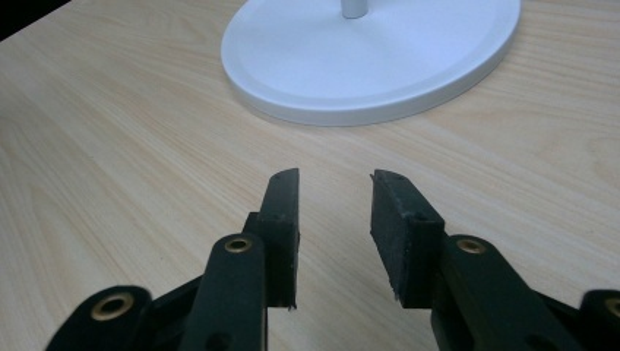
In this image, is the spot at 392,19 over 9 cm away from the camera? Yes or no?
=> Yes.
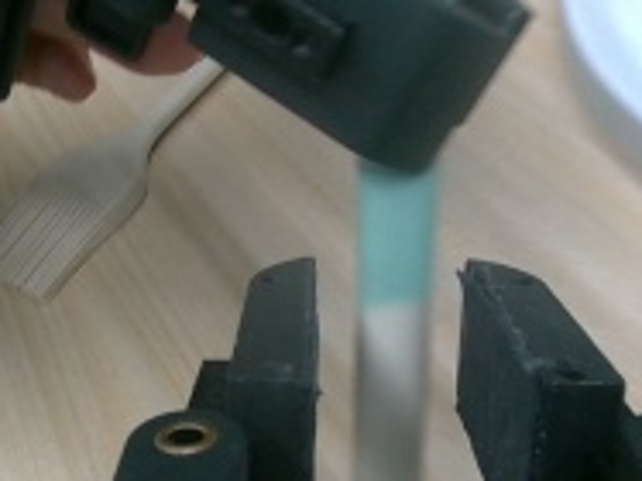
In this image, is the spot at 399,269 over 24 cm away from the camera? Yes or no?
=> No.
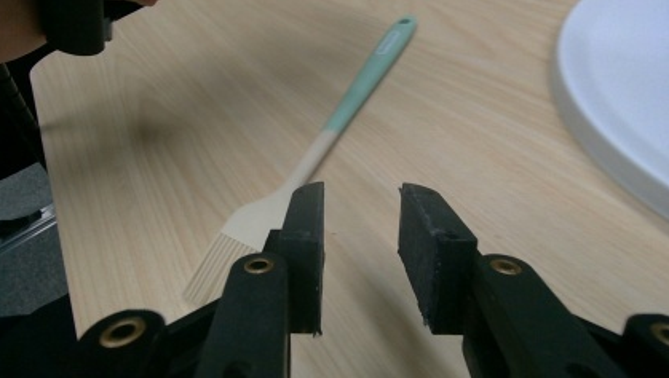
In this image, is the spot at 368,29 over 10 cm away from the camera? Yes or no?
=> Yes.
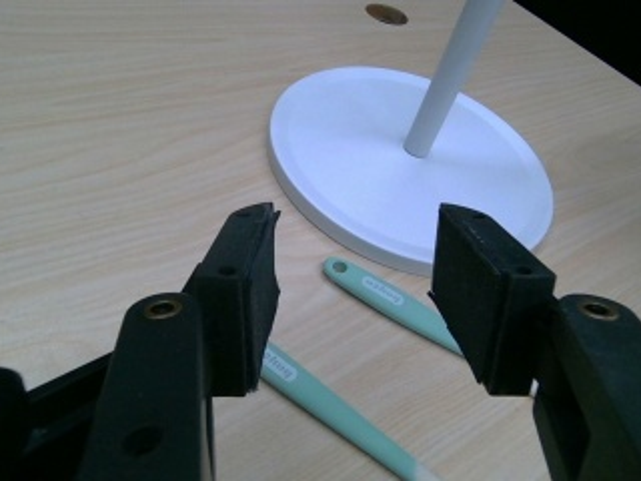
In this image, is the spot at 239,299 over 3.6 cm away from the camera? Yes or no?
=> Yes.
